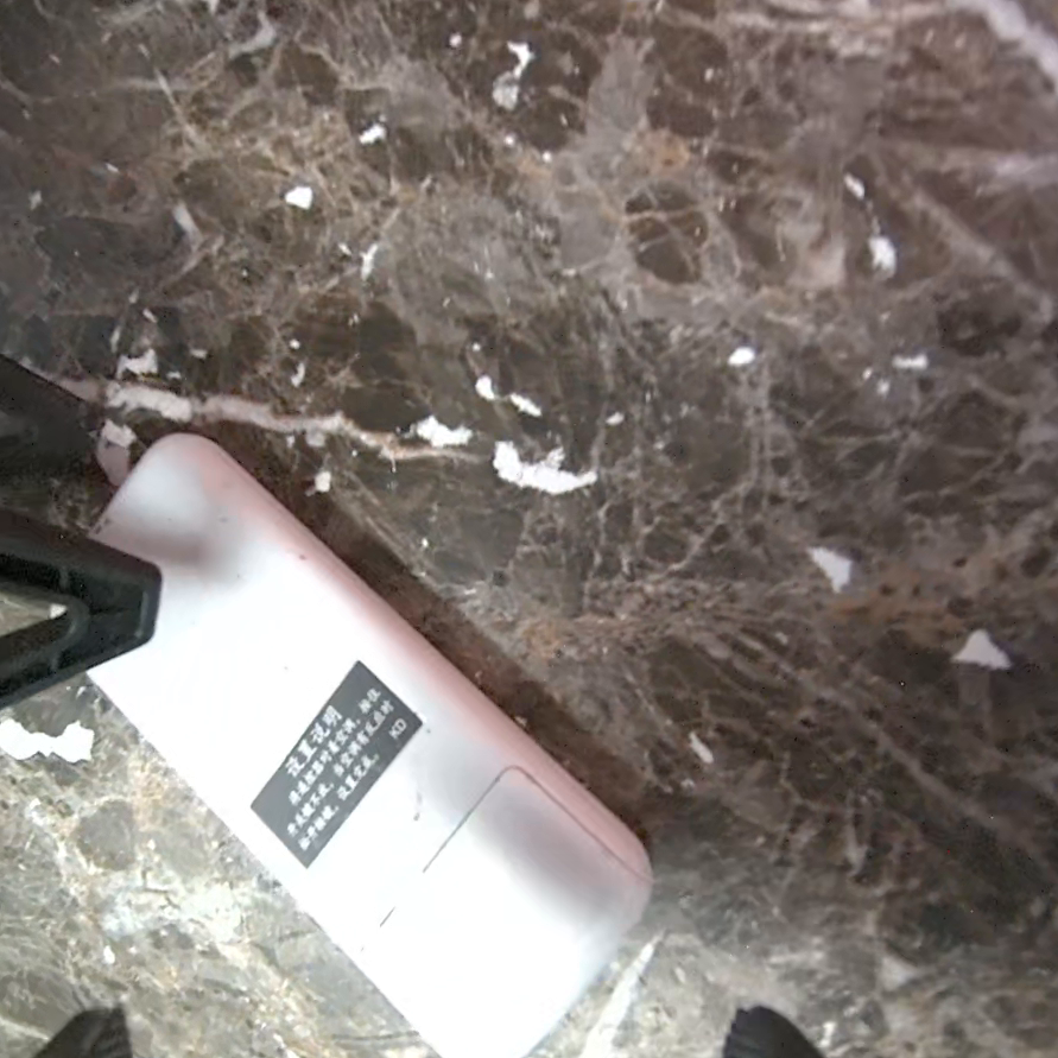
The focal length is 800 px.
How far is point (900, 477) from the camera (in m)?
0.146
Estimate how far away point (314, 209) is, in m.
0.178
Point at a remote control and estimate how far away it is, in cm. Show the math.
Pixel: (251, 651)
Edges: (248, 848), (435, 648)
Apparent span = sqrt((435 - 248)**2 + (848 - 648)**2) = 274 px
True span ~ 5.4 cm
Distance = focal length * true span / apparent span = 800 * 5.4 / 274 = 15.8 cm
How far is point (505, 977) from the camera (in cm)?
14.9
